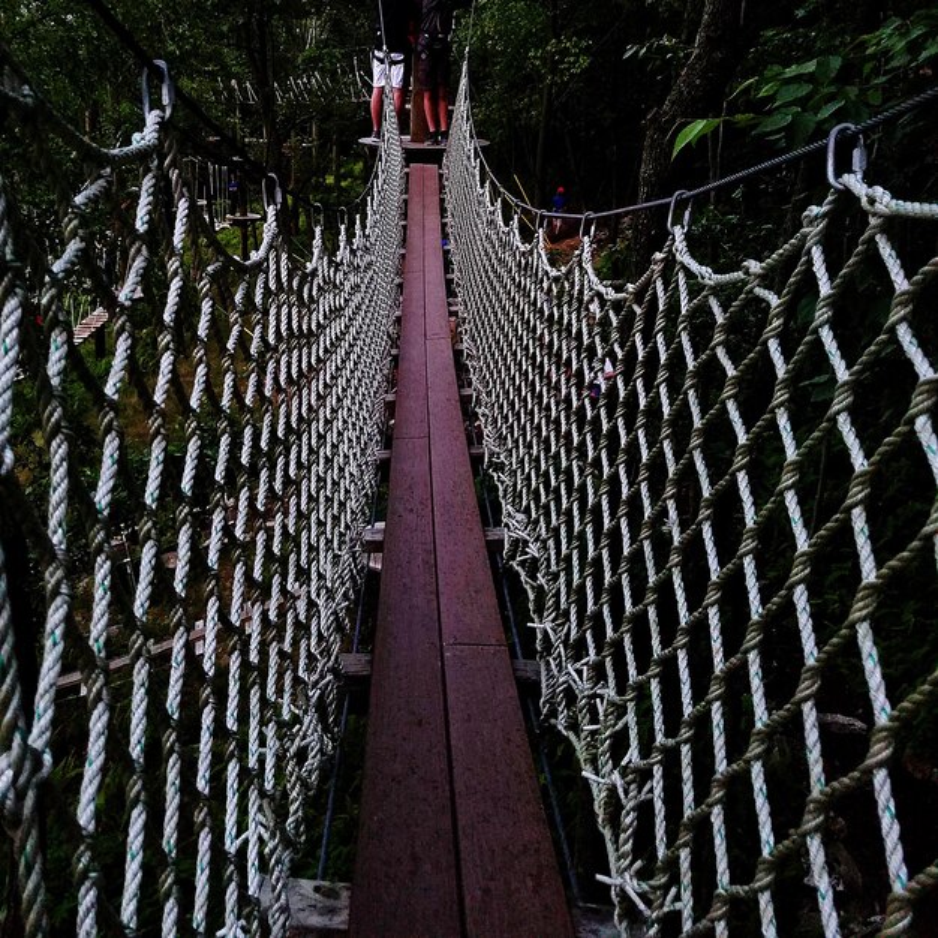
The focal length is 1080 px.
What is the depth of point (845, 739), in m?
2.806
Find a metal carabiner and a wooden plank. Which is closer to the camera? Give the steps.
Metal carabiner: pixel (853, 161), depth ≈ 152.2 cm
Wooden plank: pixel (457, 516), depth ≈ 279.7 cm
Comparison: 152.2 < 279.7
Closer: metal carabiner
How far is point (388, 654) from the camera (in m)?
2.265
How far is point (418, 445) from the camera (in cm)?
322.8
